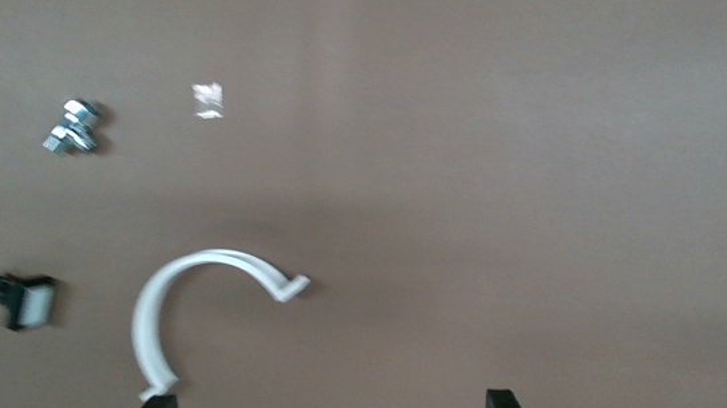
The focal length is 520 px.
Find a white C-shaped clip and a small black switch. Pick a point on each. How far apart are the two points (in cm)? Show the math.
White C-shaped clip: pixel (149, 319), depth ≈ 49.7 cm
Small black switch: pixel (23, 300), depth ≈ 49.0 cm
Gap across the image ≈ 11.9 cm
Depth gap = 49.7 − 49.0 = 0.7 cm
Distance = √(gap across the image² + depth gap²) = √(11.9² + 0.7²) = 11.9 cm
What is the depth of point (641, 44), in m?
0.44
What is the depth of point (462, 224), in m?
0.47
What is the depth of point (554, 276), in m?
0.47
